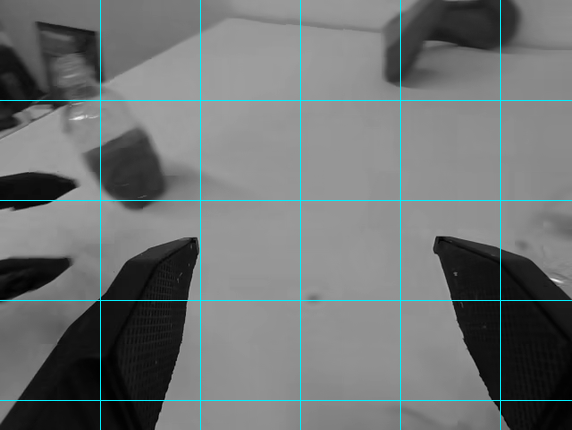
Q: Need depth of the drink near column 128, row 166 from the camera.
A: ~13.7 in
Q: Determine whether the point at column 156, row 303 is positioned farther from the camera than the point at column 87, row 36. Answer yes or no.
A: No
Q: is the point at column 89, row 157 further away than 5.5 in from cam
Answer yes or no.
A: Yes
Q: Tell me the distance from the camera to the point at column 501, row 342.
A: ~2.8 in
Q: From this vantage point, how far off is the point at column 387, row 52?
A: ~18.0 in
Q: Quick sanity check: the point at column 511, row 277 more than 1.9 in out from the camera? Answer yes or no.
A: Yes
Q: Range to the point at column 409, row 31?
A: ~16.7 in
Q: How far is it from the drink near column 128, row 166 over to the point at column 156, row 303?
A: ~12.3 in
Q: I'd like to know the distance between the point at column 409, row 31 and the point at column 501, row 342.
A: ~17.5 in
